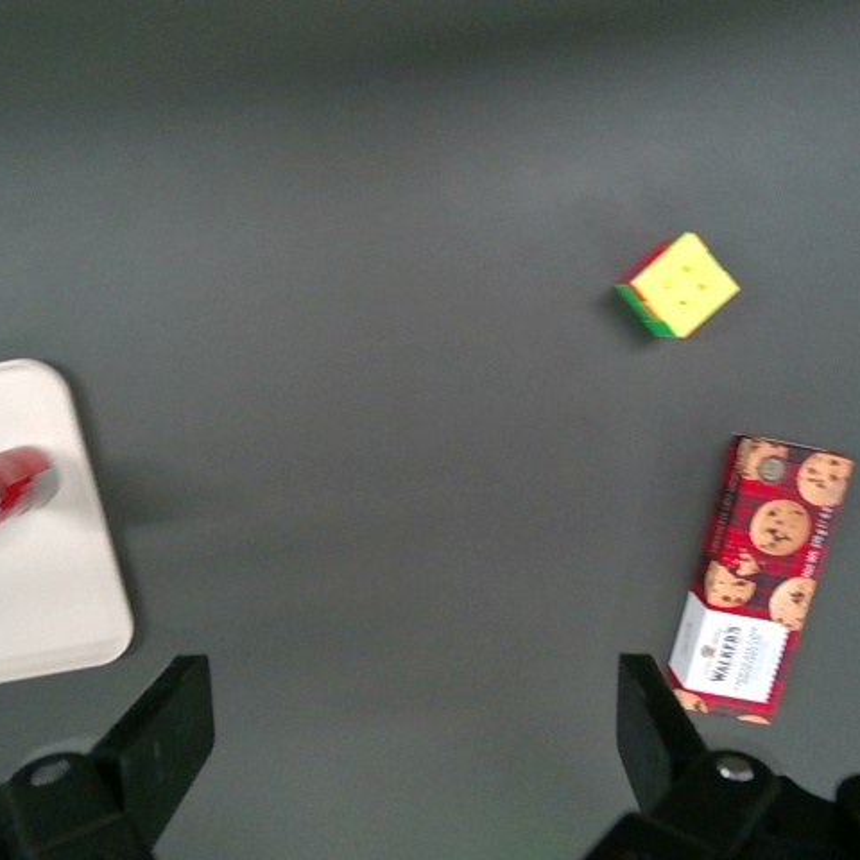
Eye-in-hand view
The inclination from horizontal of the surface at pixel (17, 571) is 1 degree.
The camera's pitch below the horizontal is 80 degrees.
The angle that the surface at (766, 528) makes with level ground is 1 degree.
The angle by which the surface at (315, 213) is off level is 0 degrees.
